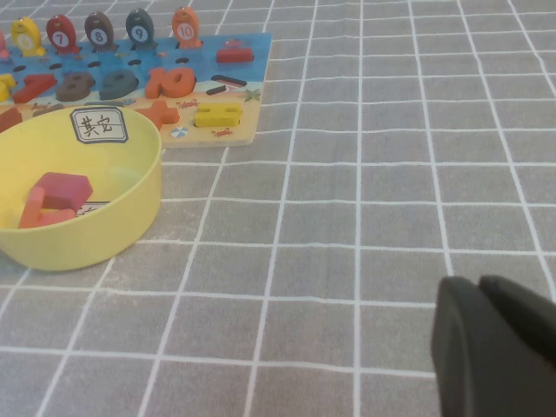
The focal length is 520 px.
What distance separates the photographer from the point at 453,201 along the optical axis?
321 millimetres

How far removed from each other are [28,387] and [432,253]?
0.716 feet

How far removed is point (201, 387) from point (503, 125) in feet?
0.895

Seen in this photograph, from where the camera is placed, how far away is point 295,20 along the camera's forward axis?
0.534 meters

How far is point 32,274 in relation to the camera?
0.310 meters

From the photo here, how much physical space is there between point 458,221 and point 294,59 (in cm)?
23.5

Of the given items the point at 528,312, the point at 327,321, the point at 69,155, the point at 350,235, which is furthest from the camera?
the point at 69,155

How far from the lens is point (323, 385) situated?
24.0cm

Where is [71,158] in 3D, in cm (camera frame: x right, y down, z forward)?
(-13.8, -3.9, 36.6)

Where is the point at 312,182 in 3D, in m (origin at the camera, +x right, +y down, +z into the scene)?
(0.027, -0.021, 0.345)

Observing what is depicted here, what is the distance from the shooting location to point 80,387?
25.2 cm

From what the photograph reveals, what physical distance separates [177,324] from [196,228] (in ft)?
0.233

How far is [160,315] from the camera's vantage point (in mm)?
278

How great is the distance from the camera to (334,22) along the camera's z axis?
20.56 inches

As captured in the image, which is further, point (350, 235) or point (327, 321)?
point (350, 235)

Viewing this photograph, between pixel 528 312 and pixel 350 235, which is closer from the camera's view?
pixel 528 312

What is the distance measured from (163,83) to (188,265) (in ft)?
0.652

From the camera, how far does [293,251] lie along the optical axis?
303mm

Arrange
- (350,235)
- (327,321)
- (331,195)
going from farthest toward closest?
(331,195) > (350,235) > (327,321)

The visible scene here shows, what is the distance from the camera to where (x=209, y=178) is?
35.9 centimetres

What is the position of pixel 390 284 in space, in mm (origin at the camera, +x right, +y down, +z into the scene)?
(63, 37, 279)

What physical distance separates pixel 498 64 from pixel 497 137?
10.4cm

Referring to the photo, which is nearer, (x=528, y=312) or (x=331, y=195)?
(x=528, y=312)
